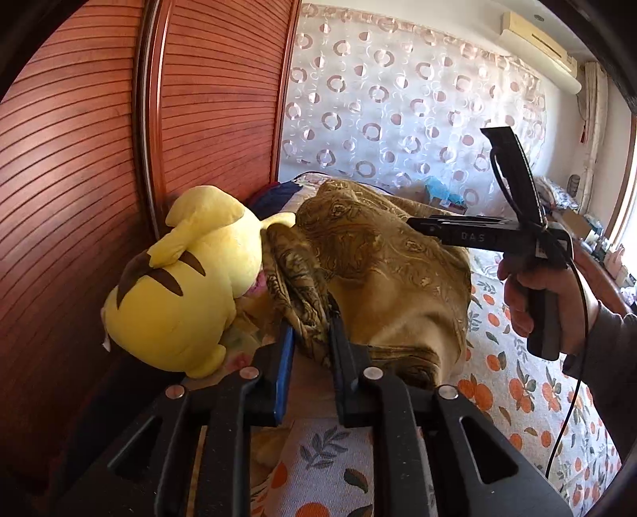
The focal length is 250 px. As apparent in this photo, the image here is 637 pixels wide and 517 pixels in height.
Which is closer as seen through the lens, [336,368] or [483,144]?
[336,368]

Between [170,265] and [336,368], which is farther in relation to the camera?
[170,265]

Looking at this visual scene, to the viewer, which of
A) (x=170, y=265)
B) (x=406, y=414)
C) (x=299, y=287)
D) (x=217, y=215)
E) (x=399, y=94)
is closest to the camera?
(x=406, y=414)

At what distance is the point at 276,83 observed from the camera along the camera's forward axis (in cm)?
75.4

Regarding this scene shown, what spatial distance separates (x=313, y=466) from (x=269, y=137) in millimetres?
1029

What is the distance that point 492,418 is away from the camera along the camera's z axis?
0.13m

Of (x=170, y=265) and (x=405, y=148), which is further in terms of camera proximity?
(x=405, y=148)

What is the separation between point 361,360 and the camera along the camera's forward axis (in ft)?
0.28

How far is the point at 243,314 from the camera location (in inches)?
17.99

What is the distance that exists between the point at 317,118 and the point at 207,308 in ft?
5.69

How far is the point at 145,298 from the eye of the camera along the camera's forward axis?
282 millimetres

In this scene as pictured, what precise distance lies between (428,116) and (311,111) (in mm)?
873

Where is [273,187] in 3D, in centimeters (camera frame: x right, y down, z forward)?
(-15.3, -31.4, 92.3)

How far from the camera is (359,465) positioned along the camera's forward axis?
0.11m

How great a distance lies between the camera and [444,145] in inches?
58.88

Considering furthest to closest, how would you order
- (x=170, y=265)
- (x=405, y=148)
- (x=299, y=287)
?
(x=405, y=148), (x=170, y=265), (x=299, y=287)

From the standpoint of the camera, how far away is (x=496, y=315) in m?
0.23

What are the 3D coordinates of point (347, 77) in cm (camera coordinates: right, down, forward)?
(24.8, -136.1, 135.6)

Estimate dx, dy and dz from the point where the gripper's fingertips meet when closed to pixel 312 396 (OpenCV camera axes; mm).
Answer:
(0, 50, 16)

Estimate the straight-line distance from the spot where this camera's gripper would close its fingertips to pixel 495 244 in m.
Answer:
0.17

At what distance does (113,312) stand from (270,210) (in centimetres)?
56.6

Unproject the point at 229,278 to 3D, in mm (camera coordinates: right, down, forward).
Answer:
(-147, 18, 417)

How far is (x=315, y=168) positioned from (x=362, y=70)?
885 millimetres

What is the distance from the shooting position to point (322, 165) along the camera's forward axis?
1.82 meters

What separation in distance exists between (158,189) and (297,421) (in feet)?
1.62

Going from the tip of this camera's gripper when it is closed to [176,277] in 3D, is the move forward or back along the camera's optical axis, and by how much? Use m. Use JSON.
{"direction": "forward", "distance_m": 0.186}

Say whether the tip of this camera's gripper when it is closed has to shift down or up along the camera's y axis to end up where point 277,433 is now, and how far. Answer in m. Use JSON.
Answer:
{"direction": "down", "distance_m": 0.072}
